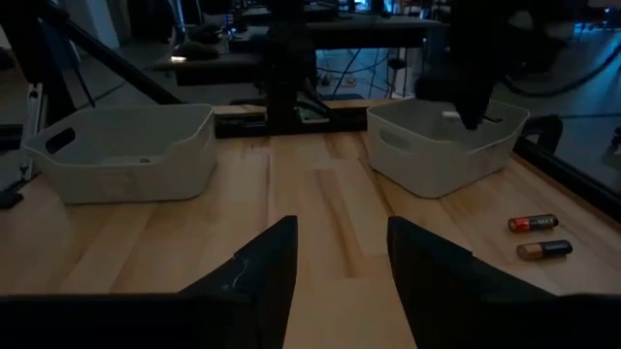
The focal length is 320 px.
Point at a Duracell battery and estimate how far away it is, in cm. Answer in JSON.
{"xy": [548, 248], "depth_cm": 29.7}
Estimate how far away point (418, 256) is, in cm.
8.1
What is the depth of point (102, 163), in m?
0.47
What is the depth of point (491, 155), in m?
0.40
